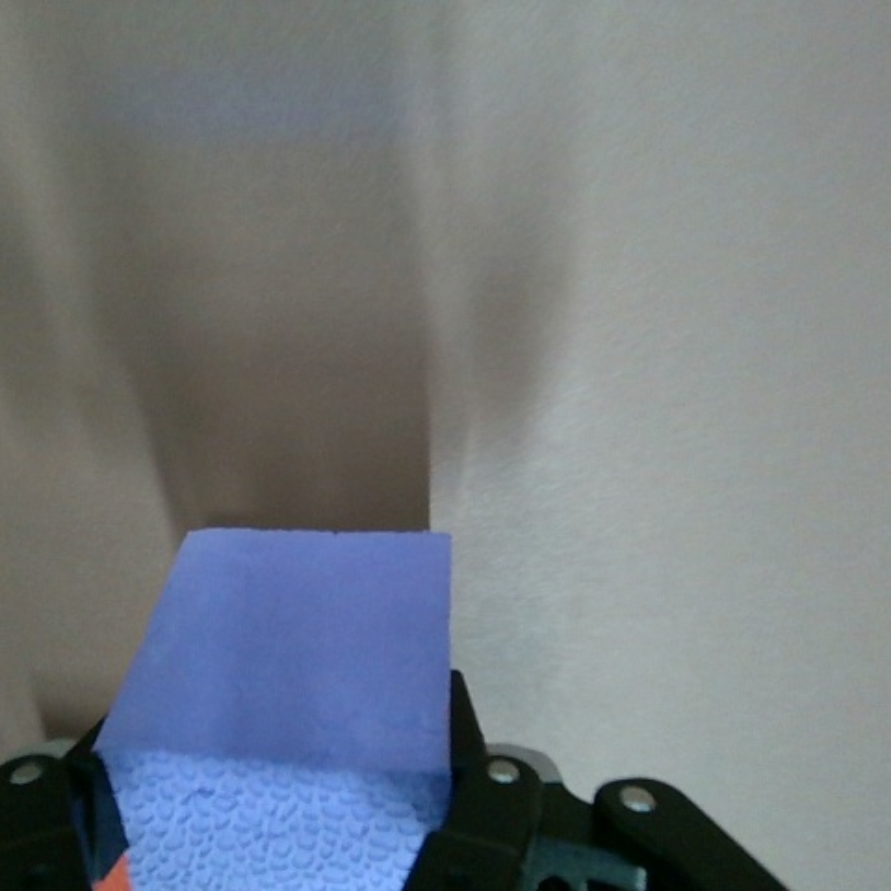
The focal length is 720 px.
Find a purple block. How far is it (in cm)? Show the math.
Pixel: (294, 648)
Edges: (141, 647), (448, 653)
Span in pixels = √((448 - 141)² + (653 - 647)²) = 307 px
Actual span ≈ 5.7 cm
Depth = focal length × actual span / span in pixels = 720 × 5.7 / 307 = 13.4 cm
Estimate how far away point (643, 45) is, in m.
0.142
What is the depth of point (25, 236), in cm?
17.0
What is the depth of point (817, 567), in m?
0.184
